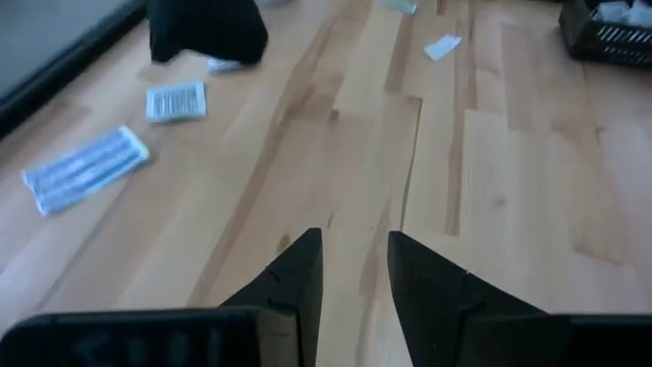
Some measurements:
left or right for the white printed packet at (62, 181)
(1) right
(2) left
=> 2
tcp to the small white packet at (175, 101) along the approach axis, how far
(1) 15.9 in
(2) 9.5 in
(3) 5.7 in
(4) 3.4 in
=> 2
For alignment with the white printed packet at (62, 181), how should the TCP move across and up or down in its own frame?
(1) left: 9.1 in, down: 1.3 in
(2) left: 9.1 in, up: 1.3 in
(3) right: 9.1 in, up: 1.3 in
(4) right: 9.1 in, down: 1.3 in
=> 1
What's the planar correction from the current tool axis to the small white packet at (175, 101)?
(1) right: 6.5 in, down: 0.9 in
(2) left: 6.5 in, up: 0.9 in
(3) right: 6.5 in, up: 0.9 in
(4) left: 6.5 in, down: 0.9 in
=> 2
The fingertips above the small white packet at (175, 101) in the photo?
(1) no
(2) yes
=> 1
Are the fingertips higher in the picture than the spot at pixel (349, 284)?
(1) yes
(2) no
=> 1
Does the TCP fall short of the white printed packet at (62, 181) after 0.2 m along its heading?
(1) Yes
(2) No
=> 2
